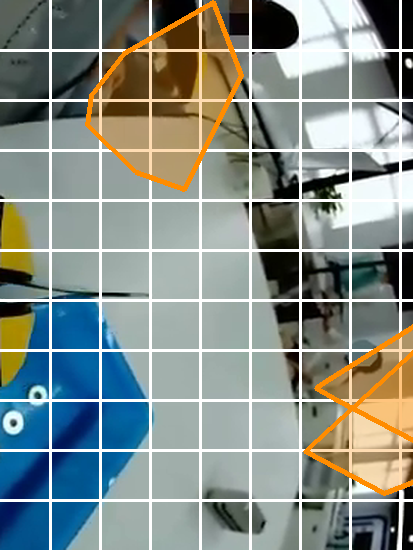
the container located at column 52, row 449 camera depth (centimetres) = 18.2
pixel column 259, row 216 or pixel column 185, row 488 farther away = pixel column 259, row 216
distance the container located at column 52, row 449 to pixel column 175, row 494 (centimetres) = 19.9
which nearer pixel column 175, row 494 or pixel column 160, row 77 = pixel column 175, row 494
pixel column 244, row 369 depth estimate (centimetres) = 55.5
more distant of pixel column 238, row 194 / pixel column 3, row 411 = pixel column 238, row 194
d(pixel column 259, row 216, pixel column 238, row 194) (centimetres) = 273.1
